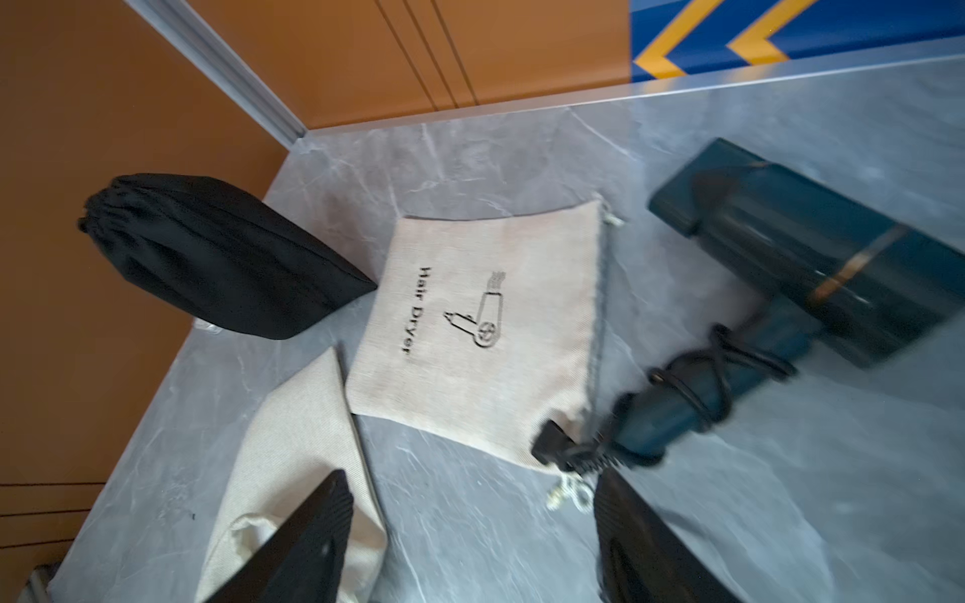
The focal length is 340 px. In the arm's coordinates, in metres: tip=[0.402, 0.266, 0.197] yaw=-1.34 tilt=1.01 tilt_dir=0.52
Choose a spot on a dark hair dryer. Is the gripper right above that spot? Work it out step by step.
Dark hair dryer: pixel (814, 250)
Where the gripper would land: (577, 487)
Gap right in the picture ≈ 0.151 m
Gap up in the picture ≈ 0.108 m
Picture right, in the arm's axes = (cos(yaw), sin(yaw)) = (cos(-1.34), sin(-1.34)) = (0.229, -0.973)
Picture up, in the arm's axes = (-sin(yaw), cos(yaw)) = (0.973, 0.229)
Move = gap right × picture right + gap up × picture up = 0.151 × (0.229, -0.973) + 0.108 × (0.973, 0.229) = (0.140, -0.122) m
Target = tip + move = (0.402, 0.266) + (0.140, -0.122) = (0.542, 0.144) m
Length of the move = √(0.140² + (-0.122)²) = 0.186 m
Lined up (within 0.02 m)? 0.186 ≥ 0.02, so no
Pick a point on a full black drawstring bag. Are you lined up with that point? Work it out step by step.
Full black drawstring bag: pixel (219, 255)
Where the gripper would land: (577, 487)
Gap right in the picture ≈ -0.255 m
Gap up in the picture ≈ 0.162 m
Picture right, in the arm's axes = (cos(yaw), sin(yaw)) = (cos(-1.34), sin(-1.34)) = (0.229, -0.973)
Picture up, in the arm's axes = (-sin(yaw), cos(yaw)) = (0.973, 0.229)
Move = gap right × picture right + gap up × picture up = -0.255 × (0.229, -0.973) + 0.162 × (0.973, 0.229) = (0.099, 0.285) m
Target = tip + move = (0.402, 0.266) + (0.099, 0.285) = (0.501, 0.551) m
Length of the move = √(0.099² + 0.285²) = 0.302 m
Lined up (within 0.02 m)? 0.302 ≥ 0.02, so no
